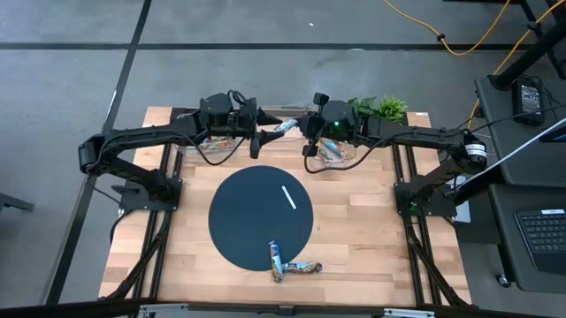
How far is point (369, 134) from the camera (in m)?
0.689
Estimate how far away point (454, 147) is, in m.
0.648
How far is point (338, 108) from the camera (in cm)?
67.6
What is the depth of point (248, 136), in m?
0.787
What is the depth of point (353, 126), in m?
0.698
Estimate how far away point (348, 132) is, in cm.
72.2
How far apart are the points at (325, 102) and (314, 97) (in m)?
0.034
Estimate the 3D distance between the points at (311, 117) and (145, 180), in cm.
54.1
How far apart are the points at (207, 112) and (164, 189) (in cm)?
37.7
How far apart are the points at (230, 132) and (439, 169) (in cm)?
60.6
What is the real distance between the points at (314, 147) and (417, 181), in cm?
37.8
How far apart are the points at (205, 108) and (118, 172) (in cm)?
32.2
